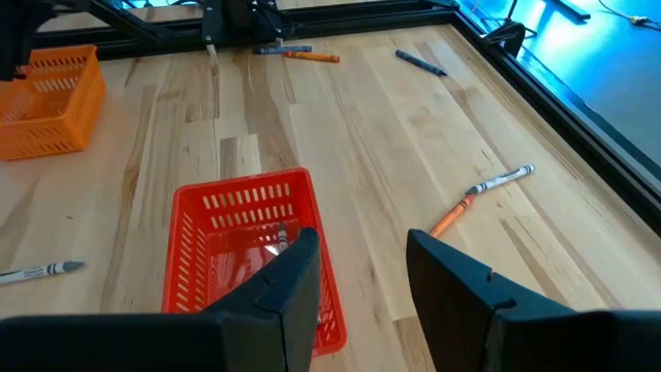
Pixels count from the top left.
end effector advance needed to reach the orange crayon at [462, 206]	21.0cm
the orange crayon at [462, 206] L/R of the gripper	Right
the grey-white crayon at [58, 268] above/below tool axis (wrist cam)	11.2cm down
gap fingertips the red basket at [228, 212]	22.0cm
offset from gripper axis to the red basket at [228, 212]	10.9cm left, 7.2cm down
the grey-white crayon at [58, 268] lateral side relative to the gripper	Left
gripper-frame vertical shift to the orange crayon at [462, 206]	8.0cm down
